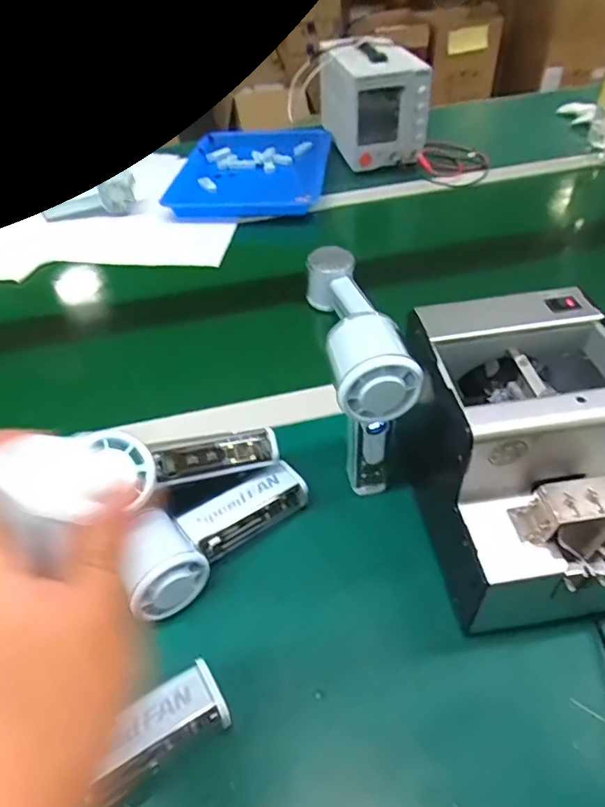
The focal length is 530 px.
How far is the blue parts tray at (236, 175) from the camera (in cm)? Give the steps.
Endpoints: (160, 199), (323, 190)
Physical span ≈ 28.3 cm
Span in pixels = √((323 - 160)² + (199 - 190)²) = 163 px
Distance from the camera = focal length × physical span / span in pixels = 530 × 28.3 / 163 = 92.0 cm
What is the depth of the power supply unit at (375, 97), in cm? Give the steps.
Endpoints: (369, 38), (369, 171)
Physical span ≈ 22.7 cm
Span in pixels = 171 - 38 = 133 px
Distance from the camera = focal length × physical span / span in pixels = 530 × 22.7 / 133 = 90.5 cm
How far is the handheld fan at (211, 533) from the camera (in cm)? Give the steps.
Endpoints: (129, 606), (292, 467)
Physical span ≈ 16.1 cm
Span in pixels = √((292 - 129)² + (606 - 467)²) = 214 px
Distance from the camera = focal length × physical span / span in pixels = 530 × 16.1 / 214 = 39.9 cm
